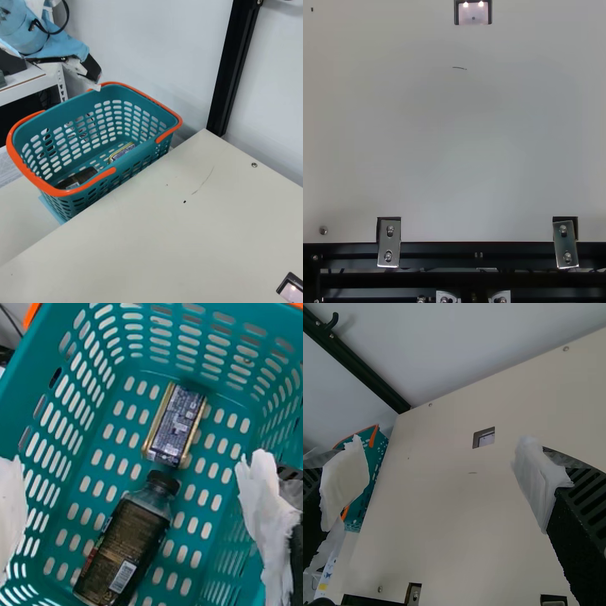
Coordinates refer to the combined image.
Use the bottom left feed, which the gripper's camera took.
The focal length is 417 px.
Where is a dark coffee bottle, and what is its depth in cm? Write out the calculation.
Position in the image: (125, 555)
Edge pixels: (108, 527), (155, 553)
Size in the image = √((155 − 108)² + (553 − 527)²) = 54 px
Actual size ≈ 5.9 cm
Depth = focal length × actual size / size in the image = 417 × 5.9 / 54 = 45.6 cm
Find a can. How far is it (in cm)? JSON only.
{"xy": [175, 423], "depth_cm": 49.2}
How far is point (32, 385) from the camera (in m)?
0.38
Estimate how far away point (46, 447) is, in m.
0.44
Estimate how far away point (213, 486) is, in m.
0.53
